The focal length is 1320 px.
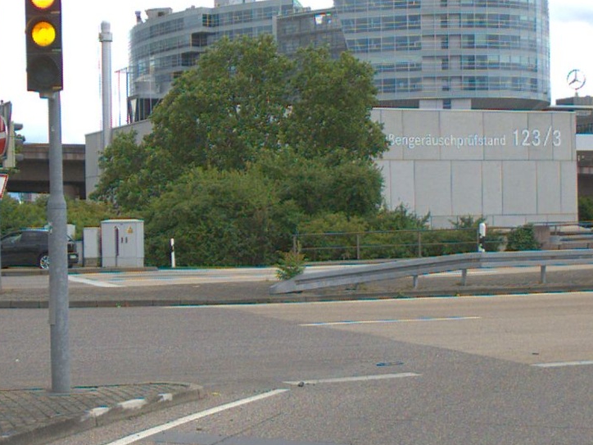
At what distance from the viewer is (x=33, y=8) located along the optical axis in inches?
425

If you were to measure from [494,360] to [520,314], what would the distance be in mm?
6823

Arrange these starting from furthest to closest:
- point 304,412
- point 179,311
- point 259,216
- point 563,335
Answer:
point 259,216 → point 179,311 → point 563,335 → point 304,412

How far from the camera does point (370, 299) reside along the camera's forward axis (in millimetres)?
24844

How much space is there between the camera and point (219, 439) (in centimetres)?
915

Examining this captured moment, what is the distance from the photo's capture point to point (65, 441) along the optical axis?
29.6 ft

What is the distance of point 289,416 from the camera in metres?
10.4

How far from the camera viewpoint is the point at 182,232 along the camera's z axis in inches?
1995

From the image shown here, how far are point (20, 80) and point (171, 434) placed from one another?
2.91 metres

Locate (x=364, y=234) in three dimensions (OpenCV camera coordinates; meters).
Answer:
(2.60, 0.44, 50.78)

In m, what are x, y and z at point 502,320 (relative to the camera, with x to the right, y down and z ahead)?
(3.06, 1.40, 19.94)

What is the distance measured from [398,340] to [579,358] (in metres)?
2.75

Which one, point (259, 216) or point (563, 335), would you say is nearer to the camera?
point (563, 335)

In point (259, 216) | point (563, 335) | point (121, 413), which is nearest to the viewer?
point (121, 413)

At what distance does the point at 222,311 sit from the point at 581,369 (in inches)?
360

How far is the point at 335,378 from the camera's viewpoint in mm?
13126

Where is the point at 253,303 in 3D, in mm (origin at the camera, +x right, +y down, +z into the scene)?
(-788, 1395, 23901)

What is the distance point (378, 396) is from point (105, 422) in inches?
118

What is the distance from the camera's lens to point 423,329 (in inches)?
737

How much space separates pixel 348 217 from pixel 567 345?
122ft

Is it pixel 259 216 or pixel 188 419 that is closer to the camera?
pixel 188 419

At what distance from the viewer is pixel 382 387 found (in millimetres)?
12436

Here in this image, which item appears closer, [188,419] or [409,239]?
[188,419]
